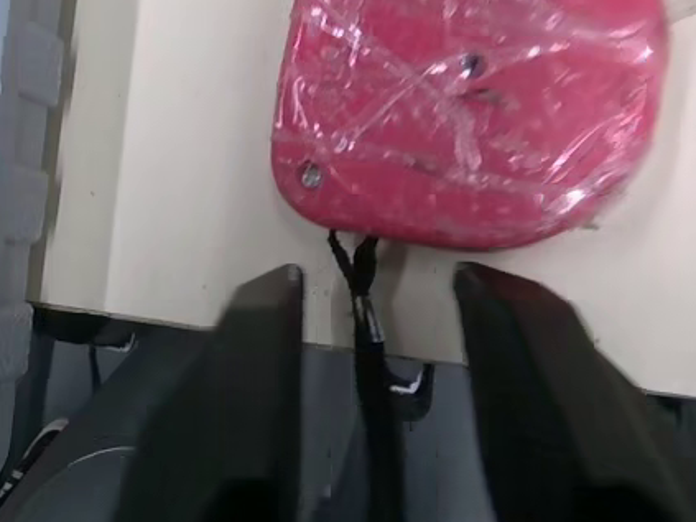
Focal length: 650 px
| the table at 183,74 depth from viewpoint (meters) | 0.12 |
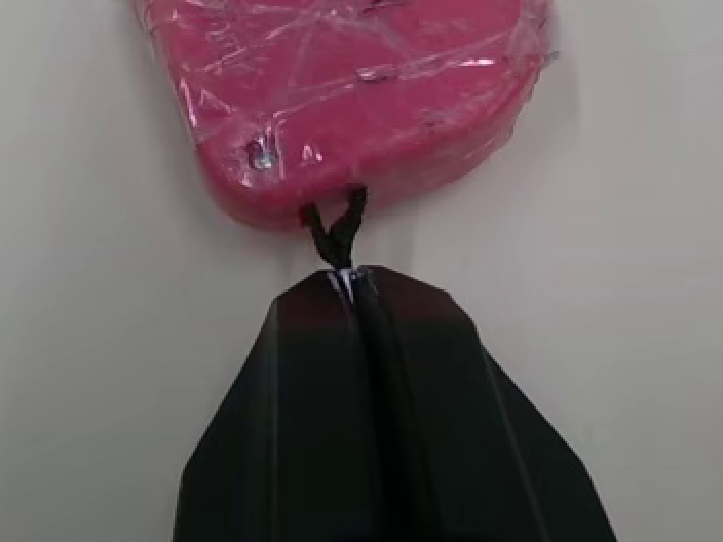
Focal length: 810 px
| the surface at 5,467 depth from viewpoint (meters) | 0.11 |
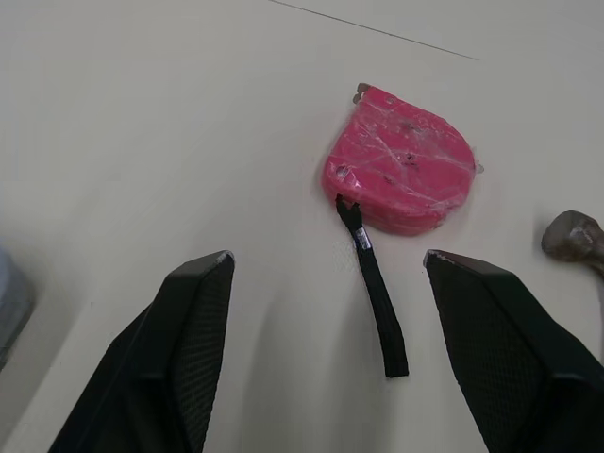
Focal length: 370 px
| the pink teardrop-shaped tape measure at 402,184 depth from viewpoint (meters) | 0.15 |
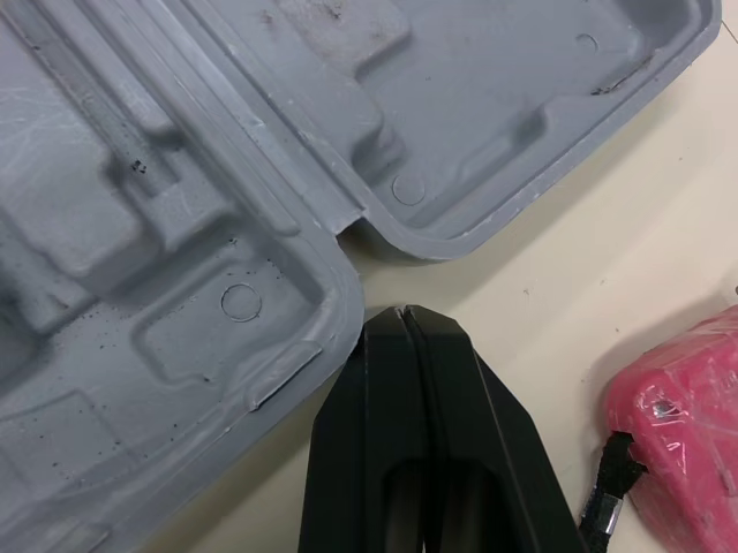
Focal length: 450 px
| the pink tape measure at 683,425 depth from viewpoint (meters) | 0.10 |
